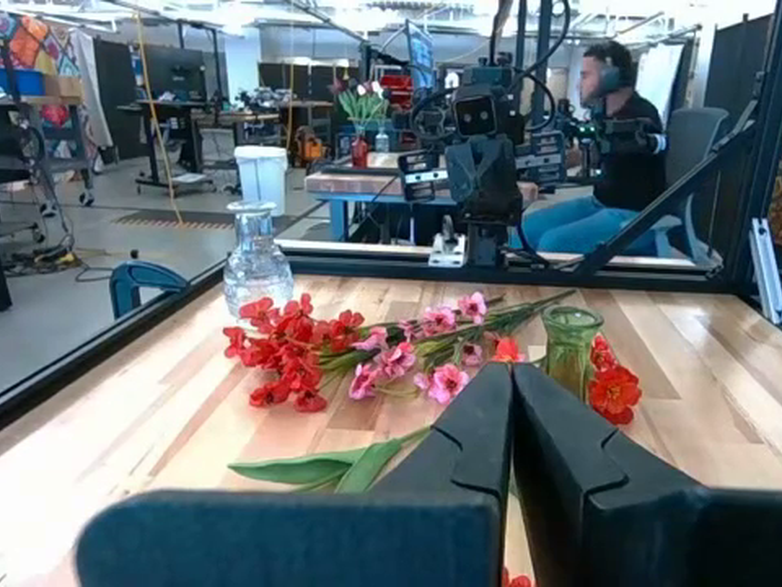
Q1. In photo terms, if a rope tied to the green vase seen at (572, 325) is pulled leftwards, does the green vase seen at (572, 325) move toward the centre or away from the centre?
A: toward the centre
B: away from the centre
A1. A

Q2. A cursor meant for the pink bloom seen at (450, 377) was placed on the green leaf seen at (305, 470) by mistake. Which direction, as seen in this photo, corrects it: left or right?
A: right
B: left
A2. A

Q3. In 'from the camera, the green leaf seen at (305, 470) is on the ___ of the pink bloom seen at (450, 377)', which option is correct, left or right?
A: left
B: right
A3. A

Q4. Does the pink bloom seen at (450, 377) miss out on being the more distant of it and the green vase seen at (572, 325) from the lens?
A: no
B: yes
A4. A

